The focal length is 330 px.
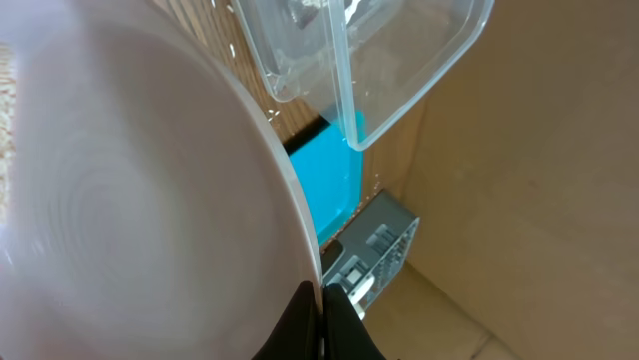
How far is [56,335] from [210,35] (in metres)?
0.193

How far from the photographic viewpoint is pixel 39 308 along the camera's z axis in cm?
13.5

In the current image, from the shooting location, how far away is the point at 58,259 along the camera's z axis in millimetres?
134

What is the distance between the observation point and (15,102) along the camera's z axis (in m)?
0.114

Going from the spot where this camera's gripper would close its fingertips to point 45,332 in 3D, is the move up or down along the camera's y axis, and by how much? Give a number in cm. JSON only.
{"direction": "down", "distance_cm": 3.0}

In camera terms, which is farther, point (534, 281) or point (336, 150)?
point (534, 281)

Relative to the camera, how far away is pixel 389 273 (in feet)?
3.332

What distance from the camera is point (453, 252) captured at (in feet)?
3.037

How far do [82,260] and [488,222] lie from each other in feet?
2.520

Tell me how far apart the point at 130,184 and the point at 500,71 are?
0.527m

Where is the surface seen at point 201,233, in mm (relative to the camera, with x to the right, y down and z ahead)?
(-46, 20, 125)

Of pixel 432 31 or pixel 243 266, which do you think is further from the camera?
pixel 432 31

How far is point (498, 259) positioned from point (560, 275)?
0.140 meters

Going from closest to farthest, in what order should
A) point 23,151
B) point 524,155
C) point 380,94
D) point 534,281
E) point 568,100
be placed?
point 23,151 → point 380,94 → point 568,100 → point 524,155 → point 534,281

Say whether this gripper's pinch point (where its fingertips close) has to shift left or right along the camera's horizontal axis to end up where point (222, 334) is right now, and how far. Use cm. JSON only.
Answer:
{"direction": "left", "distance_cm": 3.9}

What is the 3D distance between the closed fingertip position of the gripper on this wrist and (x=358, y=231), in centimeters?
64.2

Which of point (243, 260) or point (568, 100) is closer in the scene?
point (243, 260)

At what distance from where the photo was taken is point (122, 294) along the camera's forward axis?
13.6cm

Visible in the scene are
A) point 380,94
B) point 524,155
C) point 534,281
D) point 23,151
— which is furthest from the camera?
point 534,281

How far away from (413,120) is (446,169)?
16.0 centimetres

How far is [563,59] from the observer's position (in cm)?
41.5

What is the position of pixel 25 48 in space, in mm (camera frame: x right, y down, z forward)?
(-96, -43, 105)

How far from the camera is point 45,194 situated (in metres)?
0.126

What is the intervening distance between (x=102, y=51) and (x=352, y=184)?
1.633 feet

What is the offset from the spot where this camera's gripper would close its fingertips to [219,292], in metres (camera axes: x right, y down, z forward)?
(-0.040, 0.011, 0.034)

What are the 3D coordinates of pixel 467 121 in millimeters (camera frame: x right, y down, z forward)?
(269, -109, 593)

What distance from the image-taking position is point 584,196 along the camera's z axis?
51.1 cm
